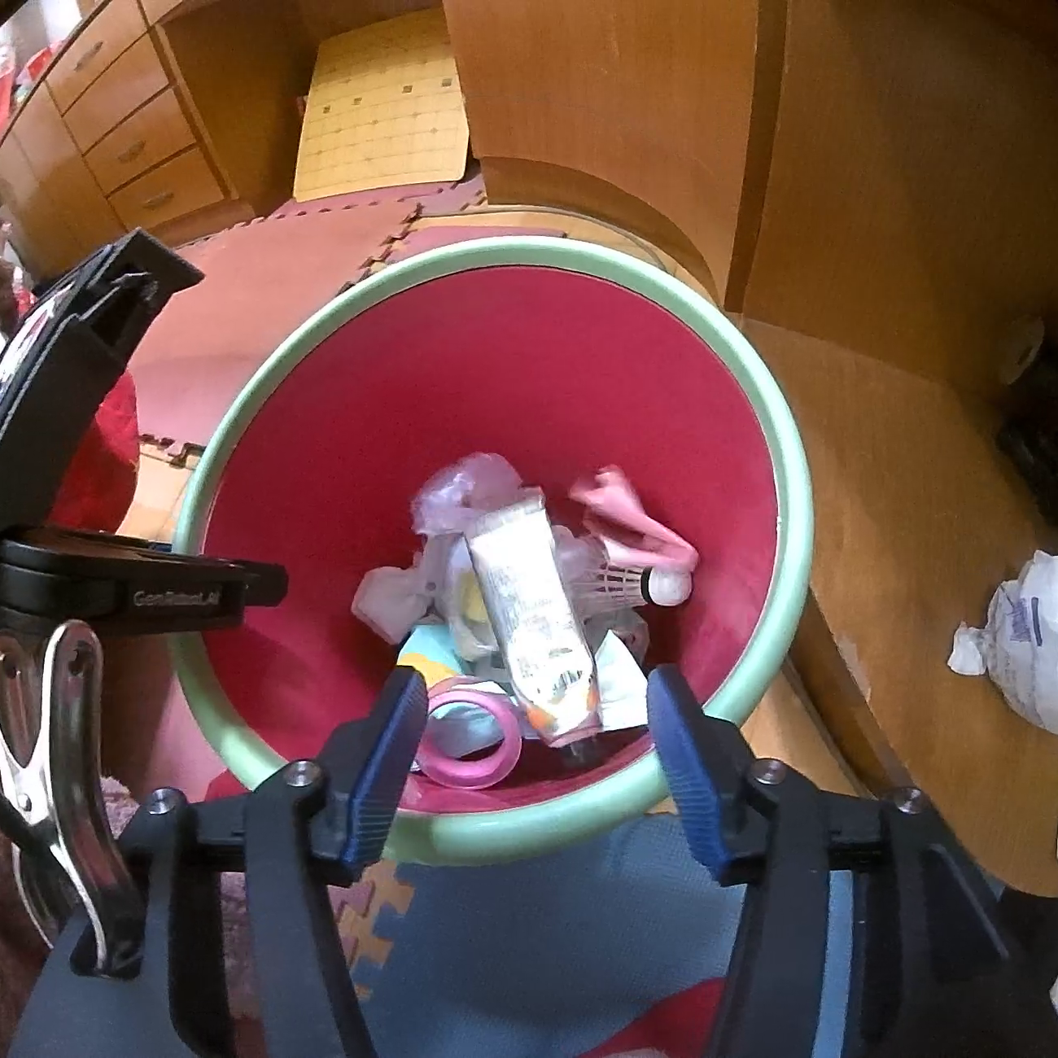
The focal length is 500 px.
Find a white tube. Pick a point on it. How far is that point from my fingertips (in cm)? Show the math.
Where the fingertips would meet: pixel (543, 684), depth ≈ 12.9 cm
White tube: pixel (539, 618), depth ≈ 20.2 cm
Ahead = object depth − fingertip depth = 20.2 − 12.9 = 7.3 cm
Right of the fingertips ≈ -0.1 cm
Down from the fingertips ≈ -0.8 cm
Distance = √(ahead² + right² + down²) = √(7.3² + (-0.1)² + (-0.8)²) = 7.3 cm
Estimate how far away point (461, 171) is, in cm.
73.6
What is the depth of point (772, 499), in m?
0.163
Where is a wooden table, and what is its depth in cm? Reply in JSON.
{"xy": [906, 489], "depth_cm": 27.7}
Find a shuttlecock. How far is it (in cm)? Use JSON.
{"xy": [644, 583], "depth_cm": 24.3}
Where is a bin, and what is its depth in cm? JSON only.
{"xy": [792, 505], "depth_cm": 14.6}
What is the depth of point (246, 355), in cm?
59.9
